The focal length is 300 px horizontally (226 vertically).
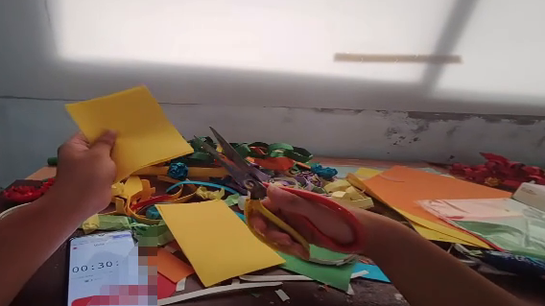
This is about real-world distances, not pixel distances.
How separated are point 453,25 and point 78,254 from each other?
0.93 meters

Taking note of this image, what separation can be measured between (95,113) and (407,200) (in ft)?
1.71

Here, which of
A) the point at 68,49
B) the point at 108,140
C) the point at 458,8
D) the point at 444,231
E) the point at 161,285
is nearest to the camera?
the point at 161,285

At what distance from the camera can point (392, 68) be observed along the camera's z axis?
2.627 feet

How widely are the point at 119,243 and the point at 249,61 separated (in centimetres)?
59.2

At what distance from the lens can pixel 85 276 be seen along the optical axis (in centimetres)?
26.3

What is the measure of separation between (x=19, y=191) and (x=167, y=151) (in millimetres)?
256

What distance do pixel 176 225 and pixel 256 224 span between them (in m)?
0.11

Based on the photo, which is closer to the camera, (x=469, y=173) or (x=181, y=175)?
(x=181, y=175)

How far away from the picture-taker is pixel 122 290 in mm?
262

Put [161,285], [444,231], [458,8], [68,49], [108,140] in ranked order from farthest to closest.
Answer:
[458,8], [68,49], [444,231], [108,140], [161,285]

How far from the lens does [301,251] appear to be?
30.2 cm

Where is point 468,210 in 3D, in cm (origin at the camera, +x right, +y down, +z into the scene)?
(30.7, 12.3, 57.0)

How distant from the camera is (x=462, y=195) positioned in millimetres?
649

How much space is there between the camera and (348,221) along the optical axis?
285 mm

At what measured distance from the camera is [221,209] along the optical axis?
39.9cm

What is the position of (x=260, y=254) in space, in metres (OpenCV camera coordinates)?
(-0.015, 0.151, 0.346)

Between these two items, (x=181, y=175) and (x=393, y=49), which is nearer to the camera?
(x=181, y=175)

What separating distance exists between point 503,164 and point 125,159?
2.724 ft

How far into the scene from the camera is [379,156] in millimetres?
960

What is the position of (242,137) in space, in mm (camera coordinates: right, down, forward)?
(-87, -58, 858)

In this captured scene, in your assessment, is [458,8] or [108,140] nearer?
[108,140]

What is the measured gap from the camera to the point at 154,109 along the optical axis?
351 millimetres
